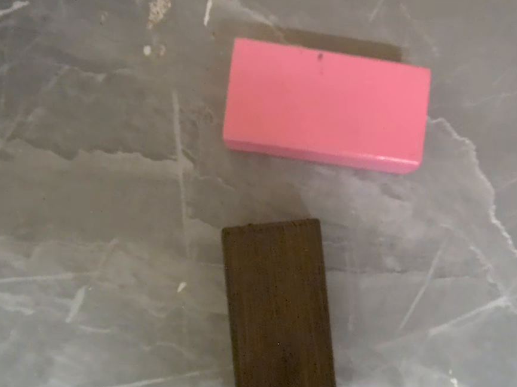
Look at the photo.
Let me know the length of the pink block @ <315, 106>. (Unit: inches)
Answer: 2.3 inches.
Can you tell how far the dark brown block @ <275, 263> is from the camera? (Unit: inches)
Answer: 4.6 inches.
How far back from the lens is the pink block @ <315, 106>? (Unit: inches)
Answer: 4.7 inches.
